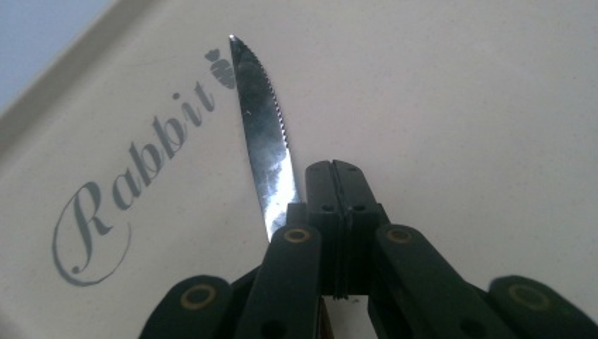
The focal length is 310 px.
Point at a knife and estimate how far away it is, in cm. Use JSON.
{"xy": [268, 151], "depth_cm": 11.8}
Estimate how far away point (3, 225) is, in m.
0.114
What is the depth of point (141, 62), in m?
0.128
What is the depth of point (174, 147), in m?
0.120
